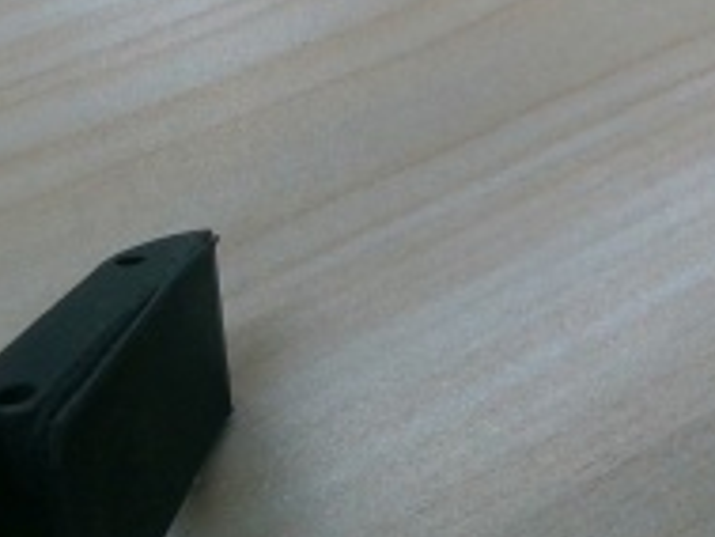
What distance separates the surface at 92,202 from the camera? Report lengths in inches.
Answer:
The camera is 5.0 in from the surface at 92,202.
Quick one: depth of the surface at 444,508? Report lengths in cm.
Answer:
Depth: 10.2 cm.
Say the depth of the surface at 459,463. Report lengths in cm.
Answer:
Somewhere near 10.4 cm.
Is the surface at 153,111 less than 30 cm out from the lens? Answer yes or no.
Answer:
yes
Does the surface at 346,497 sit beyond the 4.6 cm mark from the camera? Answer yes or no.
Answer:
yes
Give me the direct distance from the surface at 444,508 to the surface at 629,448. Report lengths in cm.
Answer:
Best guess: 2.5 cm.
